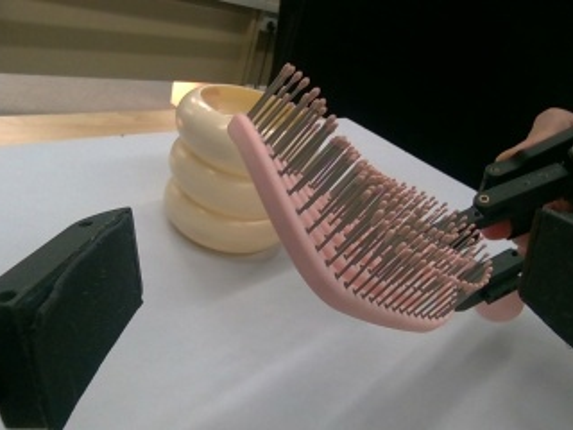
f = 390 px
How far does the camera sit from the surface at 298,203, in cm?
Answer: approx. 10.2 cm
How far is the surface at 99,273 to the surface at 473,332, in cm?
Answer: approx. 29.6 cm
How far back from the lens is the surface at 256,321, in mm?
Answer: approx. 248 mm
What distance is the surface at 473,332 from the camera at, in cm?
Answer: approx. 29.6 cm
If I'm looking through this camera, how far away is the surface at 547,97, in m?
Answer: approx. 0.986 m
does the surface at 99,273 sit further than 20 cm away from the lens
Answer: nope
